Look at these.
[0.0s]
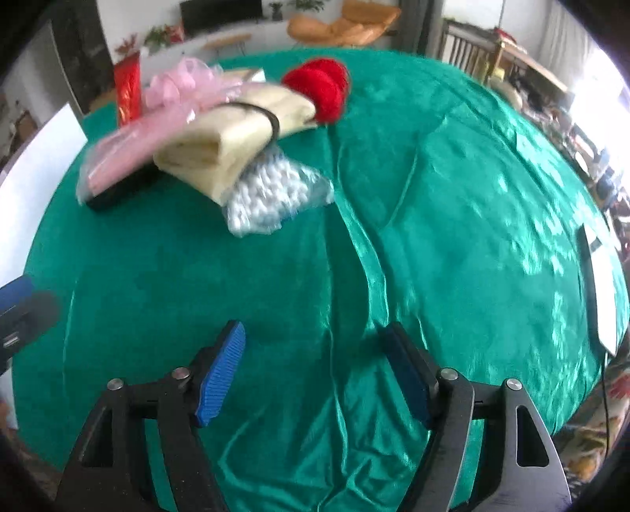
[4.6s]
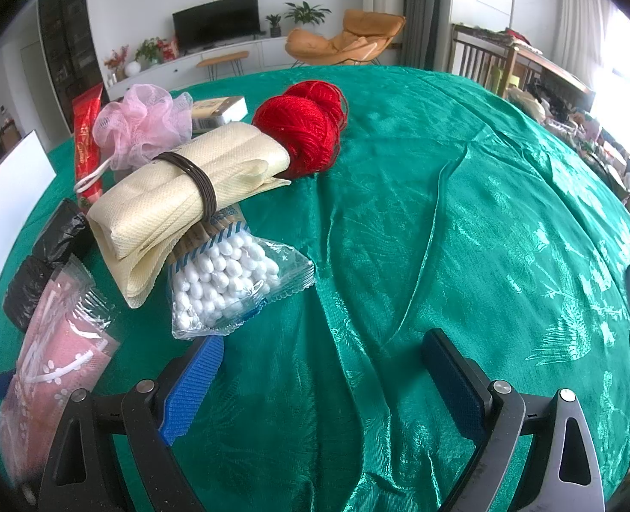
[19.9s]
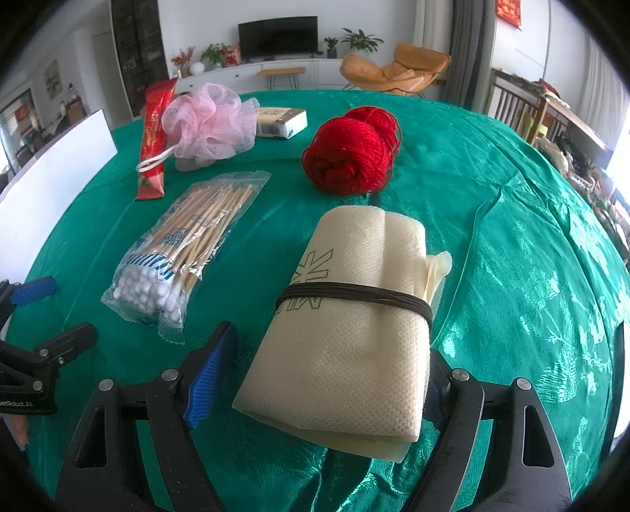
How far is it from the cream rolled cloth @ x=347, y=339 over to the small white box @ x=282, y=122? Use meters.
0.236 metres
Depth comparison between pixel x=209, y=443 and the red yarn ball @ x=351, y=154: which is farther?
the red yarn ball @ x=351, y=154
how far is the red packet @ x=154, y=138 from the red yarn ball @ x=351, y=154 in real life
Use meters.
0.182 metres
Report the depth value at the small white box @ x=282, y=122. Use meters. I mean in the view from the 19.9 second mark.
0.229 metres
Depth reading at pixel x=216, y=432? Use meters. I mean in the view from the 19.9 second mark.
0.083 metres
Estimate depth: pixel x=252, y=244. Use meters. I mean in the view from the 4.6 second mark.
0.107 metres
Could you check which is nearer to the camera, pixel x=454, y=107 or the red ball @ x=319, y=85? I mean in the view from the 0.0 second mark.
the red ball @ x=319, y=85
